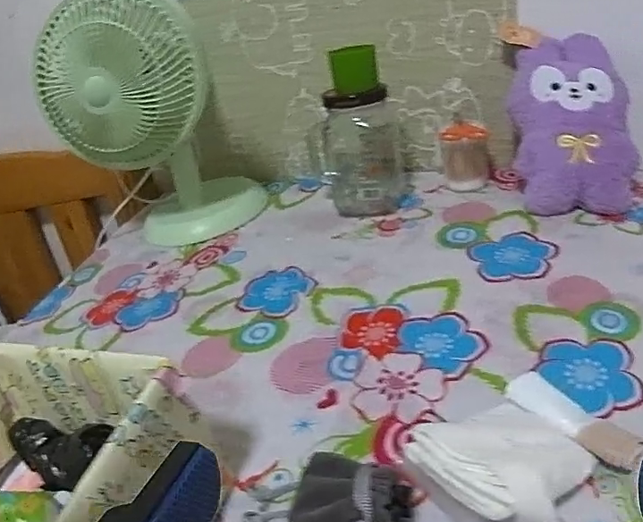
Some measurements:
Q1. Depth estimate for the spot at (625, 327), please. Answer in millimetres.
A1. 363mm.

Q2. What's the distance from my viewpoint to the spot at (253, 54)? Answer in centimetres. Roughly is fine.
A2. Approximately 71cm.

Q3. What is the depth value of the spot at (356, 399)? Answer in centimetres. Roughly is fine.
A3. Somewhere near 36cm.

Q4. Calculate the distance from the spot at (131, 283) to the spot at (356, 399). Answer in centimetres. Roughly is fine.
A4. roughly 34cm

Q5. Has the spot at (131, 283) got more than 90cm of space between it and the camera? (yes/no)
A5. No

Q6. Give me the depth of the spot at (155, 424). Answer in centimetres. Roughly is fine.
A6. It's roughly 25cm from the lens.

